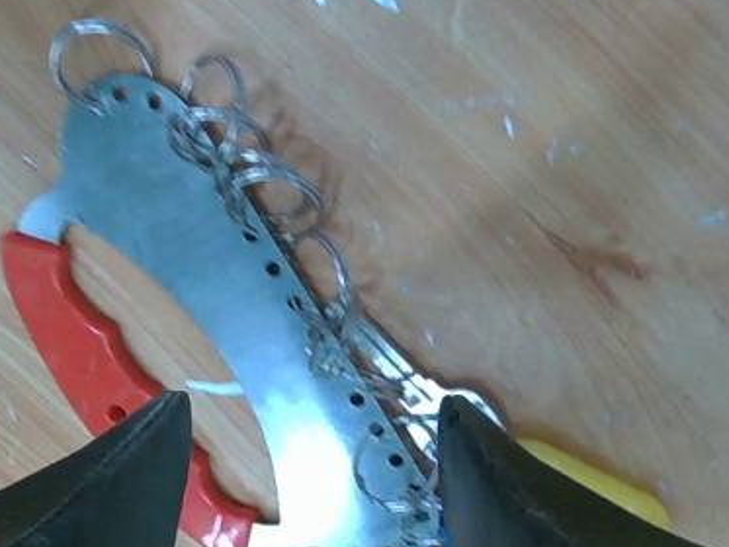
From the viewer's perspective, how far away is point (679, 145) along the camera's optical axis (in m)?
0.156

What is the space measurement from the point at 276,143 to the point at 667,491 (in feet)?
0.416

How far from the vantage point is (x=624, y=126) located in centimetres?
15.8

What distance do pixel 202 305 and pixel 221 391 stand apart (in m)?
0.027

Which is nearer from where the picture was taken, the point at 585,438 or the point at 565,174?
the point at 565,174

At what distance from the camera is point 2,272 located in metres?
0.217

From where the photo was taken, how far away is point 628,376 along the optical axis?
0.580 ft

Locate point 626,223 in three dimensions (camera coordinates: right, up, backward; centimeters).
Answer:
(5.6, 1.0, -16.4)

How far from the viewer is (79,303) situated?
0.212m

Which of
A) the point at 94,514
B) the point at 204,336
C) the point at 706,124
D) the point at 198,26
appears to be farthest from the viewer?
the point at 204,336

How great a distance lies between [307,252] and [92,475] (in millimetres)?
98

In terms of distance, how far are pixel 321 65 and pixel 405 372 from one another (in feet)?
0.252

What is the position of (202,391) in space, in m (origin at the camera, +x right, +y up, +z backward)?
(-0.046, -0.034, -0.214)

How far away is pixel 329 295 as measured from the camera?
0.625 feet

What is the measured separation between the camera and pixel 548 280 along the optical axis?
17.4cm

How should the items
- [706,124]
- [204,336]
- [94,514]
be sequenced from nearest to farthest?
[94,514], [706,124], [204,336]

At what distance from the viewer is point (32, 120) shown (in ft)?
0.643

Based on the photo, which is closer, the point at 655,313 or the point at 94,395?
the point at 655,313

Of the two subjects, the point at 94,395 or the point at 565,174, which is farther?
the point at 94,395

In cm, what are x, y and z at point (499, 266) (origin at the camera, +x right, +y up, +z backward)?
(3.1, 0.1, -17.6)

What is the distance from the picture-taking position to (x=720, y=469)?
17.9 cm

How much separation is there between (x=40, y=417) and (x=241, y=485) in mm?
70

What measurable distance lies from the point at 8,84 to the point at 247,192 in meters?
0.069
